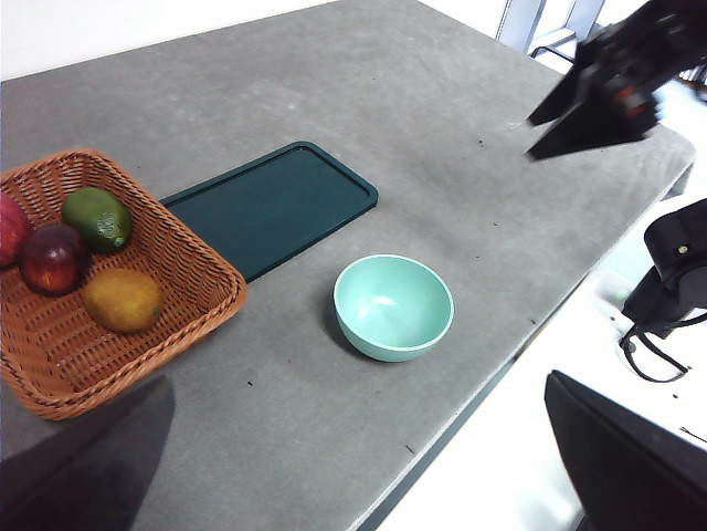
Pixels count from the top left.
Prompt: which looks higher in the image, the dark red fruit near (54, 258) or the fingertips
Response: the dark red fruit near (54, 258)

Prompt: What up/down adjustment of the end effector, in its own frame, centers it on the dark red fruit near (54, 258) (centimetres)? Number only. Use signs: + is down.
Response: 8.3

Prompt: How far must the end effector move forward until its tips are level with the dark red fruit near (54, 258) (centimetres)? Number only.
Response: 32.8

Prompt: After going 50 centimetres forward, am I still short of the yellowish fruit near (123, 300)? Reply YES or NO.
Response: NO

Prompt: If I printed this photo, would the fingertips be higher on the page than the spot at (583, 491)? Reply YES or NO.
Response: YES

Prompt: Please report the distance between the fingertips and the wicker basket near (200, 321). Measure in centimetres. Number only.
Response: 34.1

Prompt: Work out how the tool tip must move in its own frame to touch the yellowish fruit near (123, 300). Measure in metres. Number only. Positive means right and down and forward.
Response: (-0.212, 0.113, 0.301)

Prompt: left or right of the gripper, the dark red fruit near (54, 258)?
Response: left

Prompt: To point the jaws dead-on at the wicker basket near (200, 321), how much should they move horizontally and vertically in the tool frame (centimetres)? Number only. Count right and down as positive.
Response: (-14.0, 12.6)

